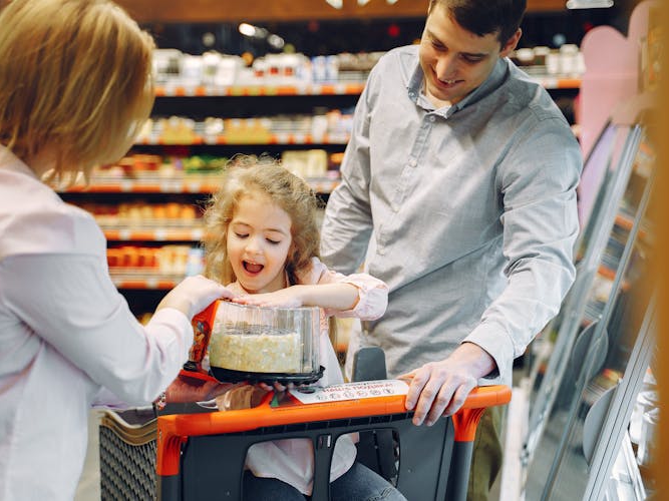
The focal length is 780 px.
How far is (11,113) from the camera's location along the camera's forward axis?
119 centimetres

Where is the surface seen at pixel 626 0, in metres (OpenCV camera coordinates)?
(1.81, -1.55, 4.84)

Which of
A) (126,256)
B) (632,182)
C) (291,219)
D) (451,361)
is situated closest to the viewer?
(451,361)

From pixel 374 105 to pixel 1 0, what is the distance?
4.36 meters

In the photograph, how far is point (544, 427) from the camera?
394 cm

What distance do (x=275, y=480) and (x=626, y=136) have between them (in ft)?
11.3

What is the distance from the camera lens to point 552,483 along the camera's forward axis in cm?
290

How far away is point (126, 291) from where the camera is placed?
22.4ft

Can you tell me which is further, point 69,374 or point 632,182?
point 632,182

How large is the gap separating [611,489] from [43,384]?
188cm

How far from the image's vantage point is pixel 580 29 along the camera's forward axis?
6.18 metres

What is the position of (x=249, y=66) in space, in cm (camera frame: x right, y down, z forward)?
(-70, -152, 640)

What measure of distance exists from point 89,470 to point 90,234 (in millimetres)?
3260

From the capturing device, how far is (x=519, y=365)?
21.9 feet

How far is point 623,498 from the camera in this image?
235 centimetres

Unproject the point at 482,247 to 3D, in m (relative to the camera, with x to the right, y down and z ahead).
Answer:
(0.42, -0.01, 2.19)

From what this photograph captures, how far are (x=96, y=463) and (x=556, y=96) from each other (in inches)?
170

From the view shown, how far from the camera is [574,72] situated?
5.88 meters

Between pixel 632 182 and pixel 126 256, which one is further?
pixel 126 256

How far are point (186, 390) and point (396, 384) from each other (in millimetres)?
454

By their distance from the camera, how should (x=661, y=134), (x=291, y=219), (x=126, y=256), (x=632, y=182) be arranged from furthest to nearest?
(x=126, y=256), (x=632, y=182), (x=291, y=219), (x=661, y=134)

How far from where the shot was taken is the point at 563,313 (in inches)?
215

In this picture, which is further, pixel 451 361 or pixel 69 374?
pixel 451 361
